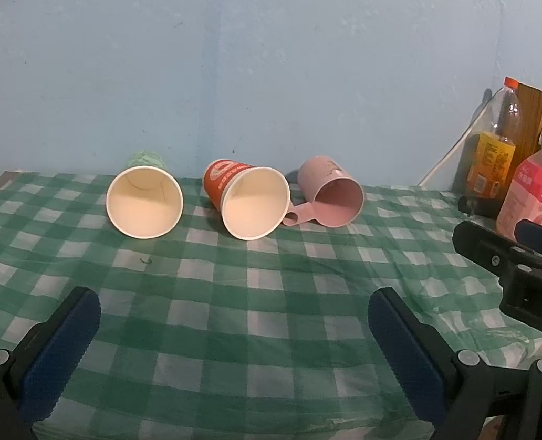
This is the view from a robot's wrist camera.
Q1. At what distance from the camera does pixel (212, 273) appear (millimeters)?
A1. 326 millimetres

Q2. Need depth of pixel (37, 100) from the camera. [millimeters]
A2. 390 millimetres

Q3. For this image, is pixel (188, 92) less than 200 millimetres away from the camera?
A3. no

